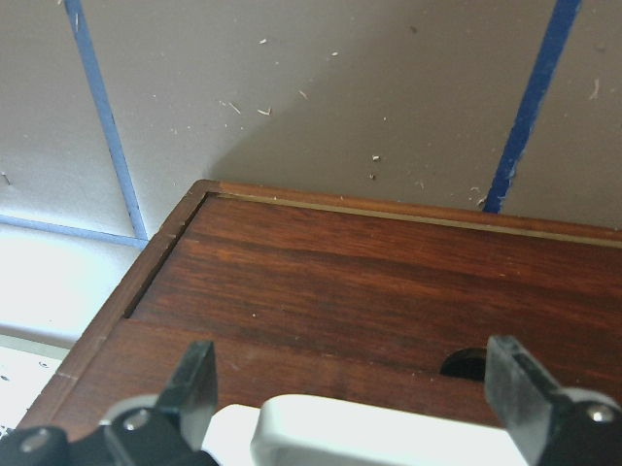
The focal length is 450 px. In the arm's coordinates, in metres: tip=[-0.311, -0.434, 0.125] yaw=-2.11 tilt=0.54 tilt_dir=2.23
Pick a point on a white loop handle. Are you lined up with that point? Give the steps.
White loop handle: pixel (360, 431)
Where the gripper would land: (390, 154)
Gap right in the image ≈ 0.007 m, after correcting for the viewing angle (in raw pixels, the point is left of the landing spot)
Gap up in the image ≈ -0.034 m
Image right, in the arm's axes = (cos(yaw), sin(yaw)) = (cos(-2.11), sin(-2.11)) = (-0.513, -0.858)
Image up, in the arm's axes = (-sin(yaw), cos(yaw)) = (0.858, -0.513)
Move = gap right · image right + gap up · image up = 0.007 · (-0.513, -0.858) + (-0.034) · (0.858, -0.513) = (-0.033, 0.011) m
New position = tip + move = (-0.311, -0.434) + (-0.033, 0.011) = (-0.344, -0.423) m
Distance to move = √((-0.033)² + 0.011²) = 0.035 m
Lined up (within 0.02 m)? 0.035 ≥ 0.02, so no
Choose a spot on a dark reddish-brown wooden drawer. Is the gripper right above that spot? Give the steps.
Dark reddish-brown wooden drawer: pixel (369, 292)
Where the gripper would land: (390, 154)
Gap right in the image ≈ 0.000 m
Gap up in the image ≈ -0.035 m
Image right, in the arm's axes = (cos(yaw), sin(yaw)) = (cos(-2.11), sin(-2.11)) = (-0.513, -0.858)
Image up, in the arm's axes = (-sin(yaw), cos(yaw)) = (0.858, -0.513)
Move = gap right · image right + gap up · image up = 0.000 · (-0.513, -0.858) + (-0.035) · (0.858, -0.513) = (-0.030, 0.018) m
New position = tip + move = (-0.311, -0.434) + (-0.030, 0.018) = (-0.341, -0.416) m
Distance to move = √((-0.030)² + 0.018²) = 0.035 m
Lined up (within 0.02 m)? 0.035 ≥ 0.02, so no
